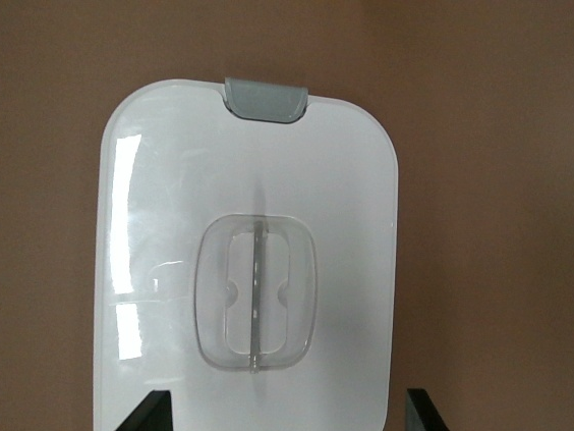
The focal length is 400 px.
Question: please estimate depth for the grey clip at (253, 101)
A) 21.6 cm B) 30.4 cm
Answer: B

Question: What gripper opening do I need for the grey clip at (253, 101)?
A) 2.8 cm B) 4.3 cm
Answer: A

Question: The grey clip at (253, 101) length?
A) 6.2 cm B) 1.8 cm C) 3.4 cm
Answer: A

